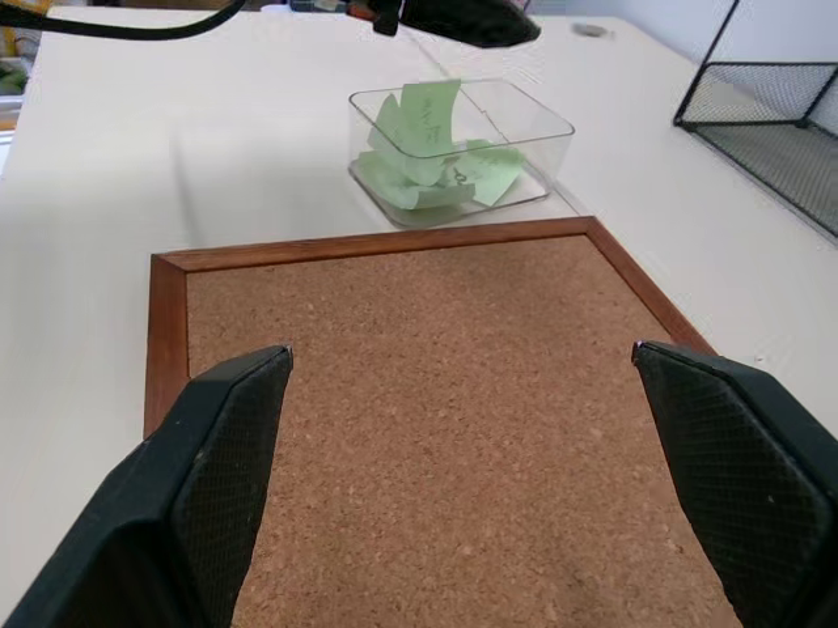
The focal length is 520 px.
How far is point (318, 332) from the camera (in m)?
0.261
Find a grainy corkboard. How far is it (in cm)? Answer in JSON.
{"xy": [469, 478], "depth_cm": 21.5}
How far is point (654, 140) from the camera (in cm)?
50.1
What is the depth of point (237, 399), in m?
0.074
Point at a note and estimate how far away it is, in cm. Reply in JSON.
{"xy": [376, 173], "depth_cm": 34.8}
